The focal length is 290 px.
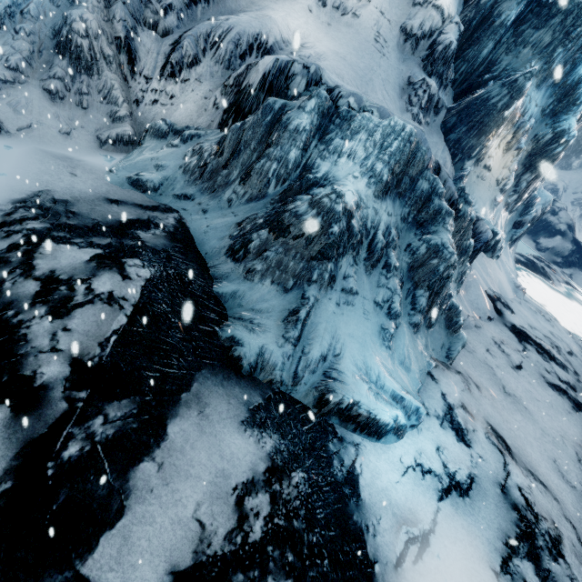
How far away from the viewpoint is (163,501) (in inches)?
160

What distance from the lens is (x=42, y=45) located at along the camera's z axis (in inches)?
357

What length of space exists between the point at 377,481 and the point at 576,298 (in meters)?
40.6

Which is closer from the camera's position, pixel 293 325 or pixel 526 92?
pixel 293 325

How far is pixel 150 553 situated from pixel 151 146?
11.0 metres

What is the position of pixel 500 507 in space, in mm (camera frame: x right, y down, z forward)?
(5135, 5313, 7129)

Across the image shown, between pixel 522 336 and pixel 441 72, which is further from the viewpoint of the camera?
pixel 441 72

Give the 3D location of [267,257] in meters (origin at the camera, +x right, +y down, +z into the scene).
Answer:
(-0.60, -0.86, 7.50)

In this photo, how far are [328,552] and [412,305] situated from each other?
687 centimetres

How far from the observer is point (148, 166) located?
31.1 ft

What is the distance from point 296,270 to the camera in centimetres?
755

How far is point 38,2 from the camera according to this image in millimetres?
9016

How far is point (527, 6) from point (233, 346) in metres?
26.5

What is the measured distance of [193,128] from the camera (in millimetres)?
10531

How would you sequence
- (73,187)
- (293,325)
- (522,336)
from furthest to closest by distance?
(522,336) → (73,187) → (293,325)

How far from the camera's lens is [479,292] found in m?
15.5

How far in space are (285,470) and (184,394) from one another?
7.08 ft

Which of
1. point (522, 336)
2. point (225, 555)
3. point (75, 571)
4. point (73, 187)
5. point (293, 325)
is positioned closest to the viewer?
point (75, 571)

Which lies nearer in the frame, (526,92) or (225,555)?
(225,555)

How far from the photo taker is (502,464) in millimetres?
7949

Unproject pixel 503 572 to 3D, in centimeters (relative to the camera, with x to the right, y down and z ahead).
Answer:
(451, 598, 618)

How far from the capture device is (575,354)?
17.3m

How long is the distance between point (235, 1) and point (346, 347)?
50.7 feet
